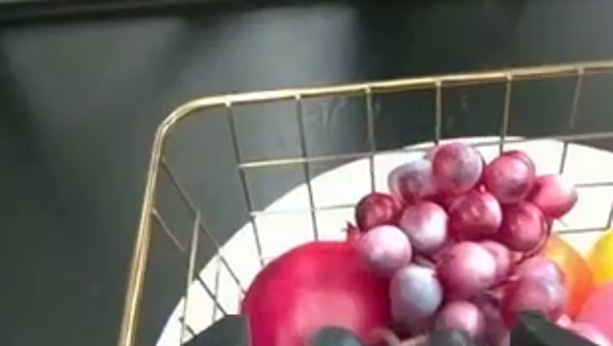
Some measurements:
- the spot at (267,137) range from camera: 426 mm
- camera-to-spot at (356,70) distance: 462 mm
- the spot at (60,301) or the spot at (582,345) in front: The spot at (582,345)
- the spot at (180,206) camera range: 395 mm
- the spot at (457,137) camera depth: 409 mm
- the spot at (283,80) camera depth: 462 mm
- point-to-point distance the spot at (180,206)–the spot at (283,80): 124 mm
